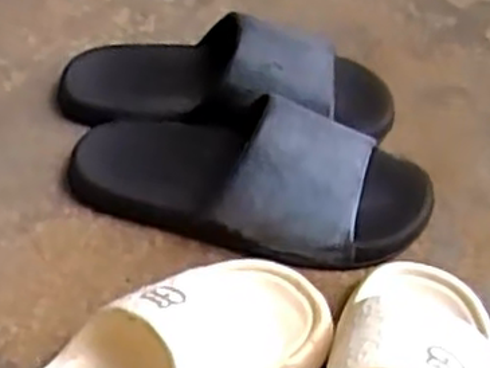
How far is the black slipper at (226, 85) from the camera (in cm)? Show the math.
Opposite edges: (59, 77), (391, 94)
True size across the view ≈ 26.6 cm
Size in pixels = sqrt((391 - 59)^2 + (94 - 77)^2) = 332 px
Focal length ≈ 900 px
Depth = focal length * true size / size in pixels = 900 * 26.6 / 332 = 72.1 cm
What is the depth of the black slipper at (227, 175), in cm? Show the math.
Opposite edges: (87, 130), (424, 228)
True size across the view ≈ 25.2 cm
Size in pixels = sqrt((424 - 87)^2 + (228 - 130)^2) = 351 px
Depth = focal length * true size / size in pixels = 900 * 25.2 / 351 = 64.6 cm
